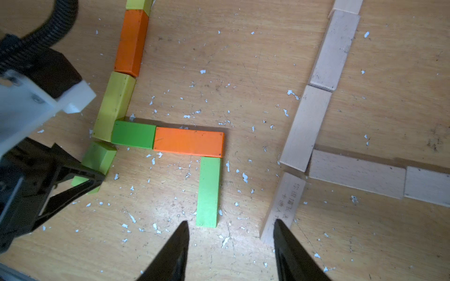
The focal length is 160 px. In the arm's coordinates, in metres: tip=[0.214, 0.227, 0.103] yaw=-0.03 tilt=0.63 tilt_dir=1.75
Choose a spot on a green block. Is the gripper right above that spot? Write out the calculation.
Green block: at (210, 163)
Where the gripper would land: (240, 196)
Gap right in the picture ≈ -0.036 m
Gap up in the picture ≈ 0.037 m
Picture right, in the arm's axes = (cos(yaw), sin(yaw)) = (cos(-0.03), sin(-0.03)) = (1.000, -0.030)
Picture up, in the arm's axes = (-sin(yaw), cos(yaw)) = (0.030, 1.000)
Move = gap right · picture right + gap up · picture up = -0.036 · (1.000, -0.030) + 0.037 · (0.030, 1.000) = (-0.035, 0.038) m
New position = tip + move = (0.214, 0.227) + (-0.035, 0.038) = (0.179, 0.265) m
Length of the move = √((-0.035)² + 0.038²) = 0.052 m
Lined up (within 0.02 m)? 0.052 ≥ 0.02, so no
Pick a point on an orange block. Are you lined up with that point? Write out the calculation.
Orange block: at (177, 141)
Where the gripper would land: (240, 196)
Gap right in the picture ≈ -0.078 m
Gap up in the picture ≈ 0.063 m
Picture right, in the arm's axes = (cos(yaw), sin(yaw)) = (cos(-0.03), sin(-0.03)) = (1.000, -0.030)
Picture up, in the arm's axes = (-sin(yaw), cos(yaw)) = (0.030, 1.000)
Move = gap right · picture right + gap up · picture up = -0.078 · (1.000, -0.030) + 0.063 · (0.030, 1.000) = (-0.076, 0.065) m
New position = tip + move = (0.214, 0.227) + (-0.076, 0.065) = (0.138, 0.292) m
Length of the move = √((-0.076)² + 0.065²) = 0.100 m
Lined up (within 0.02 m)? 0.100 ≥ 0.02, so no
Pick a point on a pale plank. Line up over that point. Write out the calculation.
Pale plank: at (371, 177)
Where the gripper would land: (240, 196)
Gap right in the picture ≈ 0.136 m
Gap up in the picture ≈ 0.026 m
Picture right, in the arm's axes = (cos(yaw), sin(yaw)) = (cos(-0.03), sin(-0.03)) = (1.000, -0.030)
Picture up, in the arm's axes = (-sin(yaw), cos(yaw)) = (0.030, 1.000)
Move = gap right · picture right + gap up · picture up = 0.136 · (1.000, -0.030) + 0.026 · (0.030, 1.000) = (0.137, 0.022) m
New position = tip + move = (0.214, 0.227) + (0.137, 0.022) = (0.351, 0.249) m
Length of the move = √(0.137² + 0.022²) = 0.139 m
Already lined up (within 0.02 m)? 0.139 ≥ 0.02, so no
